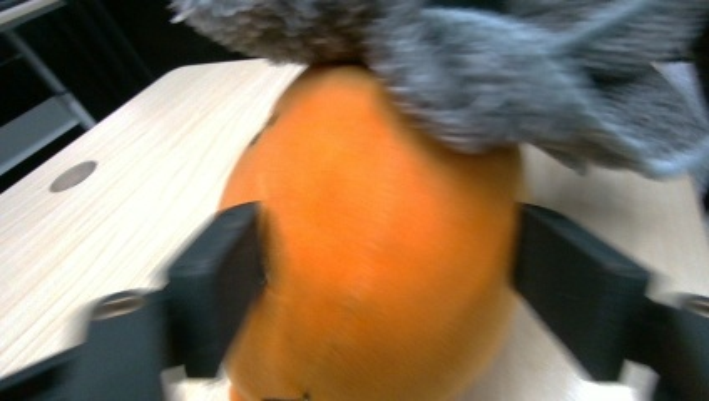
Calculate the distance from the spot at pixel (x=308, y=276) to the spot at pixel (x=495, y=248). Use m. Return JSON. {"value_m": 0.046}
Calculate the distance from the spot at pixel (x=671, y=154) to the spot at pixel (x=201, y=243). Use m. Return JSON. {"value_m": 0.111}
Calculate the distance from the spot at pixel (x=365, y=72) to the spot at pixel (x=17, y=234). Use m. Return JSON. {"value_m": 0.398}
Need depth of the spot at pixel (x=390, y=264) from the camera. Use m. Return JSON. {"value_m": 0.089}
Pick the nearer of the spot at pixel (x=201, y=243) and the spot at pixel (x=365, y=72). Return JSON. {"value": "spot at pixel (x=201, y=243)"}
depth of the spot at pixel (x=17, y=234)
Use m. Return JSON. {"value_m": 0.334}
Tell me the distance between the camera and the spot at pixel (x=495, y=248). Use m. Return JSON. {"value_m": 0.086}
